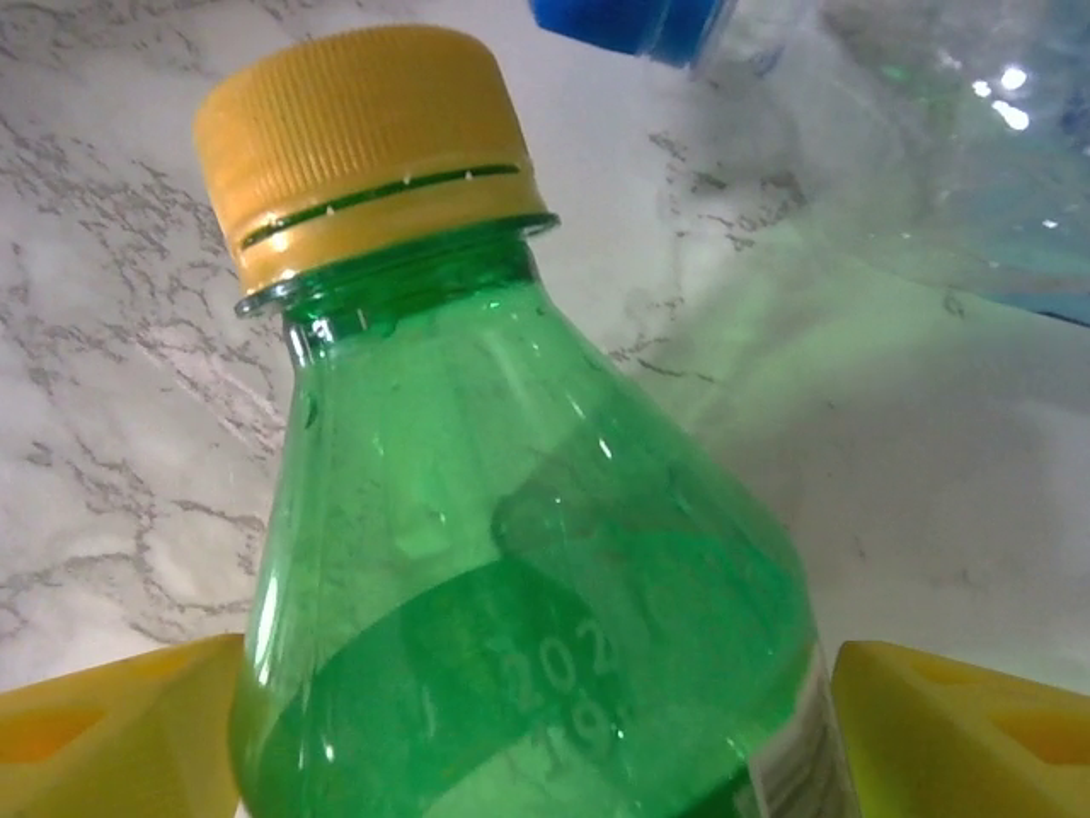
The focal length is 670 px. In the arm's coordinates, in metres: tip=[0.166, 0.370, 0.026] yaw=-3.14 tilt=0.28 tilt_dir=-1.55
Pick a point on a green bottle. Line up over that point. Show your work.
Green bottle: at (510, 580)
Where the gripper would land: (550, 622)
Error right in the picture ≈ -0.003 m
Error up in the picture ≈ 0.029 m
Picture right, in the arm's axes = (cos(yaw), sin(yaw)) = (cos(-3.14), sin(-3.14)) = (-1.000, -0.002)
Picture up, in the arm's axes = (-sin(yaw), cos(yaw)) = (0.002, -1.000)
Move = error right * picture right + error up * picture up = -0.003 * (-1.000, -0.002) + 0.029 * (0.002, -1.000) = (0.003, -0.029) m
Goal = tip + move = (0.166, 0.370) + (0.003, -0.029) = (0.169, 0.341) m
Distance to move = sqrt(0.003^2 + (-0.029)^2) = 0.029 m
Already lined up (within 0.02 m)? 0.029 >= 0.02, so no
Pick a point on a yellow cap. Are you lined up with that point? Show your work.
Yellow cap: at (365, 147)
Where the gripper would land: (550, 622)
Error right in the picture ≈ -0.015 m
Error up in the picture ≈ 0.063 m
Picture right, in the arm's axes = (cos(yaw), sin(yaw)) = (cos(-3.14), sin(-3.14)) = (-1.000, -0.002)
Picture up, in the arm's axes = (-sin(yaw), cos(yaw)) = (0.002, -1.000)
Move = error right * picture right + error up * picture up = -0.015 * (-1.000, -0.002) + 0.063 * (0.002, -1.000) = (0.015, -0.063) m
Goal = tip + move = (0.166, 0.370) + (0.015, -0.063) = (0.181, 0.307) m
Distance to move = sqrt(0.015^2 + (-0.063)^2) = 0.065 m
Lined up (within 0.02 m)? 0.065 >= 0.02, so no
